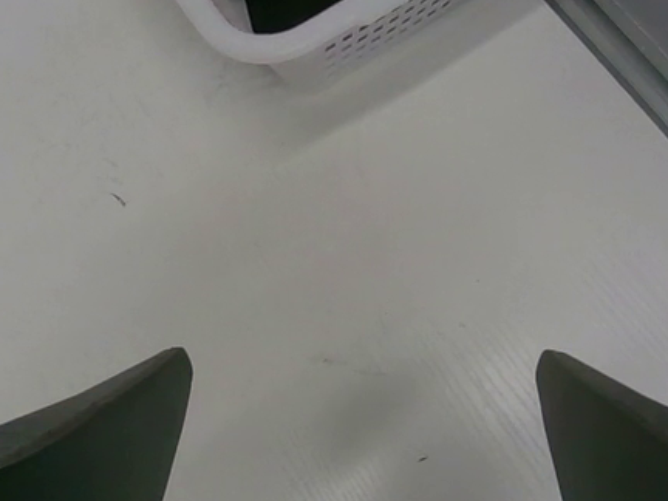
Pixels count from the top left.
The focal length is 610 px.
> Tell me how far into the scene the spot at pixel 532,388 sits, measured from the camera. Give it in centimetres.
31.5
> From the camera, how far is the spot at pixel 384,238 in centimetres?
35.1
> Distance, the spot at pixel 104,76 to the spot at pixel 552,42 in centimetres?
28.9
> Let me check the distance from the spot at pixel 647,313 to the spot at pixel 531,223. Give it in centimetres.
7.9
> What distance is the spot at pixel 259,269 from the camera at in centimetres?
35.8
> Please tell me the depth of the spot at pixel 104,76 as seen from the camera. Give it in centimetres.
41.2
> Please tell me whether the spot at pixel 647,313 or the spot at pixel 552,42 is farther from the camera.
spot at pixel 552,42
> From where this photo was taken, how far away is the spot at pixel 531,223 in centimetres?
34.0
